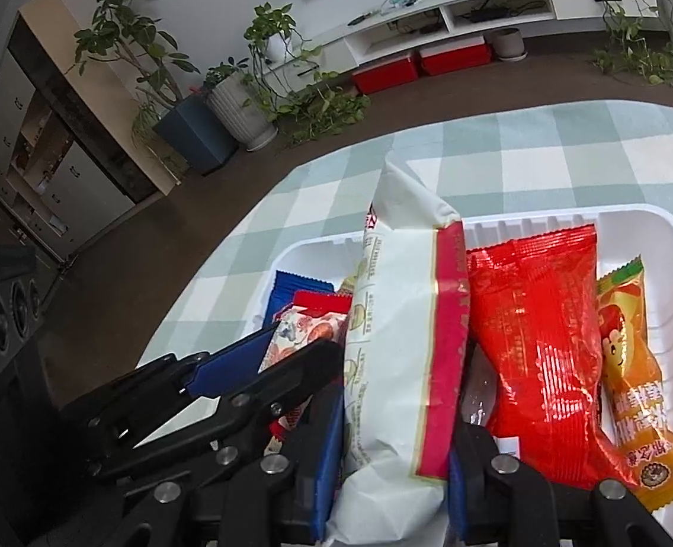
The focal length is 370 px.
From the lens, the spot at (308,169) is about 38.1cm away.
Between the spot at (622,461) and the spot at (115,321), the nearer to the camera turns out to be the spot at (622,461).
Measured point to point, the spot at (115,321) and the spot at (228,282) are 200.4cm apart.
